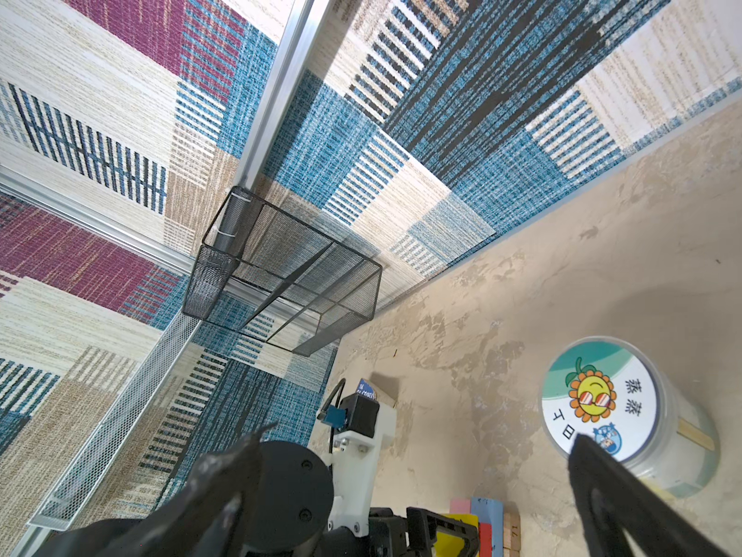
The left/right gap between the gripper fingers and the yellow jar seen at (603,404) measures 4.8 inches to the right.
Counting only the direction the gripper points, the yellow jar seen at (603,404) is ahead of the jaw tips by 3.2 inches.
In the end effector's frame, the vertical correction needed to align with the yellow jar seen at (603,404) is 2.9 inches down.
